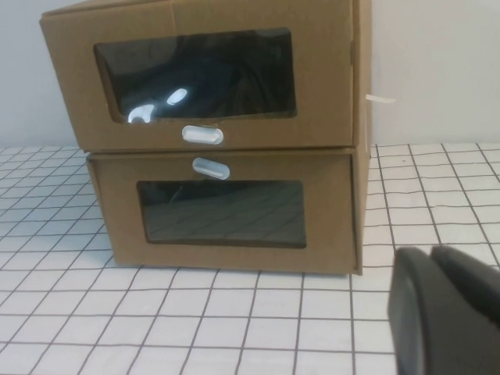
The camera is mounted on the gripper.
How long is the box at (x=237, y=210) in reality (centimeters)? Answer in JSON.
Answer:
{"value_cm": 29.2}
